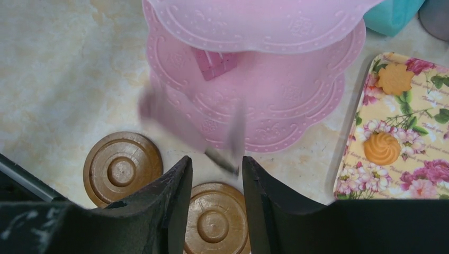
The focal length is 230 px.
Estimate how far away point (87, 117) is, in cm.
33.3
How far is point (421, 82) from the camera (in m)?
0.298
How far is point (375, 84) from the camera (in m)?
0.295
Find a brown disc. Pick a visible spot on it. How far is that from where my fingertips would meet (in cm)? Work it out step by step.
Where the fingertips would meet: pixel (218, 160), depth ≈ 14.9 cm
Brown disc: pixel (124, 160), depth ≈ 31.2 cm
Forward = object depth - fingertip depth = 31.2 - 14.9 = 16.3 cm
Right of the fingertips ≈ -13.3 cm
Down from the fingertips ≈ 2.3 cm
Straight-line distance = √(forward² + right² + down²) = √(16.3² + (-13.3)² + 2.3²) = 21.2 cm
